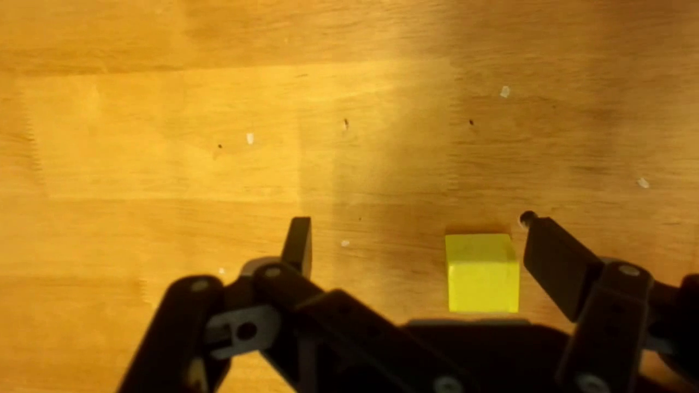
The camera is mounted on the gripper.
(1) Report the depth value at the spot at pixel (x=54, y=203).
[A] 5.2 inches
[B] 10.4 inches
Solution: [B]
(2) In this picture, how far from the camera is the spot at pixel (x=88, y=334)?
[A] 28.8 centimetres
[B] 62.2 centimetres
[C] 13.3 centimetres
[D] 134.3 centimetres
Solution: [A]
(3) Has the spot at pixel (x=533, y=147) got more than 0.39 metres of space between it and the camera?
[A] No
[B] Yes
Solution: [A]
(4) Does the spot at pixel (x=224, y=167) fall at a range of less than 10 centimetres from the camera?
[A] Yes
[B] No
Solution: [B]
